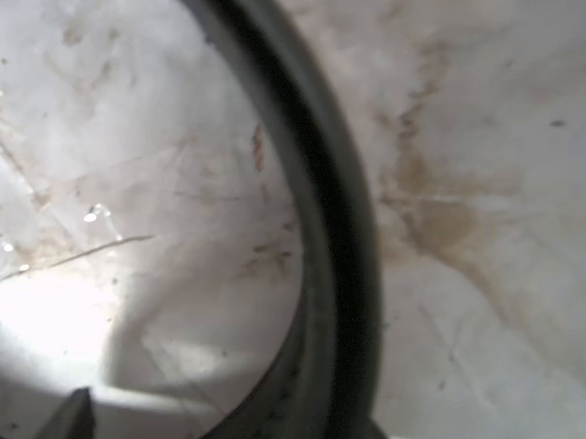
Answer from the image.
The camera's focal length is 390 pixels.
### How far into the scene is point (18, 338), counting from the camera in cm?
That's 9.4 centimeters.

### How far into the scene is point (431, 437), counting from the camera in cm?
That's 10.8 centimeters.

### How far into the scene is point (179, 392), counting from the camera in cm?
That's 10.1 centimeters.

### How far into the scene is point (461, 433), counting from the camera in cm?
That's 10.8 centimeters.

